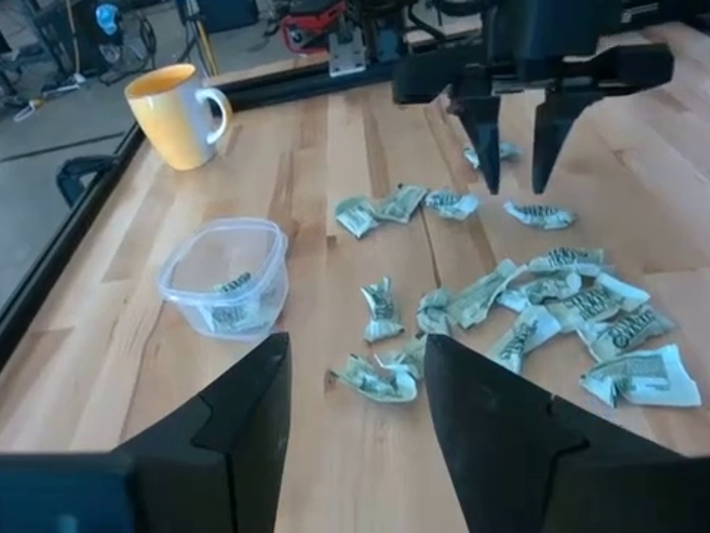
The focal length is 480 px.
the spot at (661,168) range from camera:
419 millimetres.
farthest of the spot at (462,259) and the spot at (648,99):
The spot at (648,99).
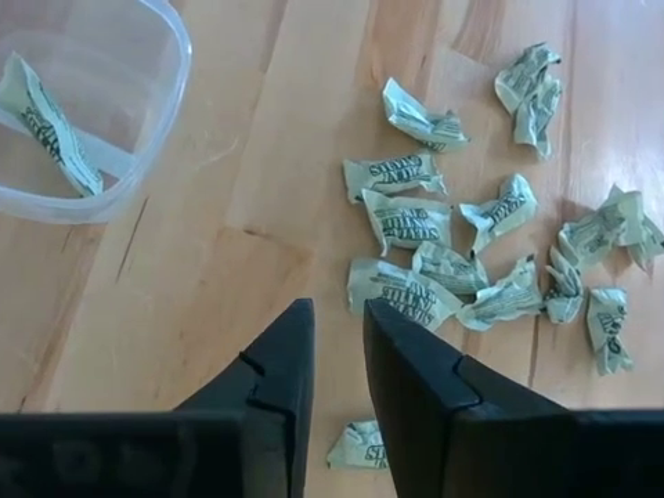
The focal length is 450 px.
the spot at (526,143) range from camera:
268 millimetres.
farthest of the spot at (266,62) and the spot at (180,323):
The spot at (266,62).
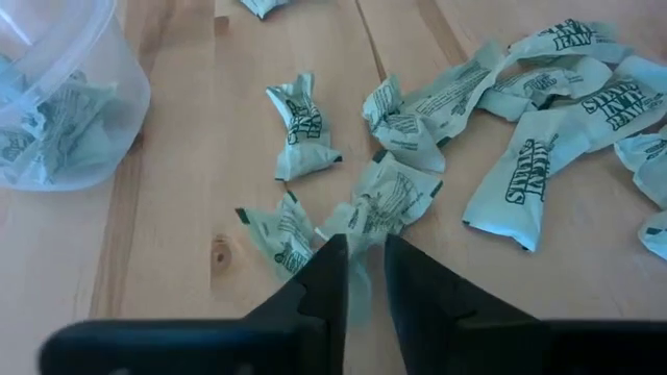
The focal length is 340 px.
the spot at (148,66) range from camera:
184 millimetres.
farthest of the spot at (304,75) and the spot at (622,220):
The spot at (304,75).
